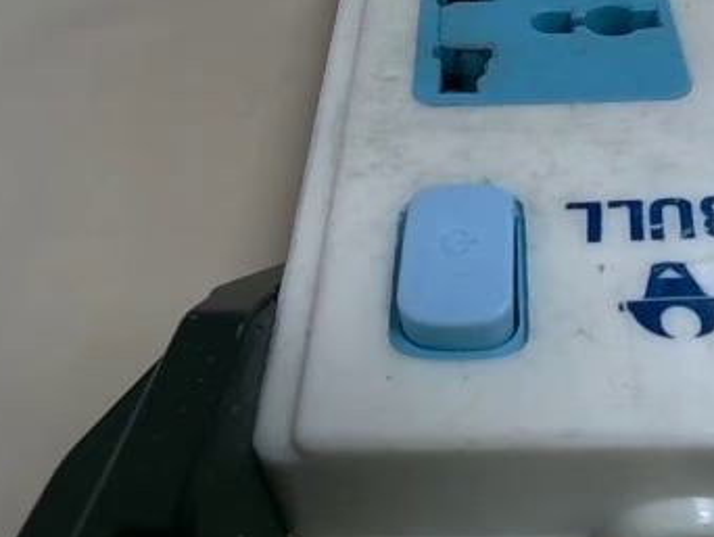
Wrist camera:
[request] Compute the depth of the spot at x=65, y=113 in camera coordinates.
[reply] 158 millimetres
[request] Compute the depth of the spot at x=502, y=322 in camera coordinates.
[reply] 71 millimetres
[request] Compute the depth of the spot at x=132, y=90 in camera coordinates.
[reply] 159 millimetres
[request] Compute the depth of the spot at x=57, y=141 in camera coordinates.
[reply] 153 millimetres
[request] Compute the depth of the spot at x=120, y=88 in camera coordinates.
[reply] 160 millimetres
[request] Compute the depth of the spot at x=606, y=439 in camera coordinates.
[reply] 66 millimetres
